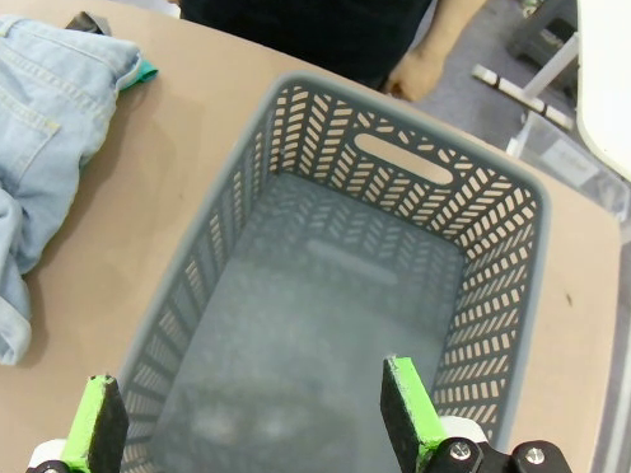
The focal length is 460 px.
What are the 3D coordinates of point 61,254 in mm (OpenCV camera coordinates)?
(-220, 13, 358)

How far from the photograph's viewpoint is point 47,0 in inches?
18.48

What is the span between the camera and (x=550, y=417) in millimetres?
371

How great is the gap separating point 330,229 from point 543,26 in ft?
5.961

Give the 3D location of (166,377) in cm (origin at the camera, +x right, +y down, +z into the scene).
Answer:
(-10.6, 9.8, 30.4)

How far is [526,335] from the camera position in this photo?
0.266 metres

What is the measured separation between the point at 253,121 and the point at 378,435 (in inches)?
10.03

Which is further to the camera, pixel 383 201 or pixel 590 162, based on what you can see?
pixel 590 162

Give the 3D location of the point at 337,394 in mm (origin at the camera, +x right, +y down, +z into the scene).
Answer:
(17, 125, 350)

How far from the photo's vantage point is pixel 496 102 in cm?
169.0

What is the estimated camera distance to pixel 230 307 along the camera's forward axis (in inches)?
14.32

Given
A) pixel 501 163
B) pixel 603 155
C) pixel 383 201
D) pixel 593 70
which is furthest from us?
pixel 593 70

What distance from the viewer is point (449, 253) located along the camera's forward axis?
1.364 feet

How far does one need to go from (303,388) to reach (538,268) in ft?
0.650

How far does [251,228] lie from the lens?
393 millimetres

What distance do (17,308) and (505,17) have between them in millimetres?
2282

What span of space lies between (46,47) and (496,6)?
218.3cm

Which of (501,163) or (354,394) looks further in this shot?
(354,394)

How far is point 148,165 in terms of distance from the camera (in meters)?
0.403

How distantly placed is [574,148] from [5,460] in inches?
71.29

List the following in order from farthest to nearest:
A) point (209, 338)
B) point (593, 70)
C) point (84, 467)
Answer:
1. point (593, 70)
2. point (209, 338)
3. point (84, 467)

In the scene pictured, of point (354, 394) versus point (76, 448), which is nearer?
point (76, 448)

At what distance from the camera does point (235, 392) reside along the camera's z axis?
339 millimetres
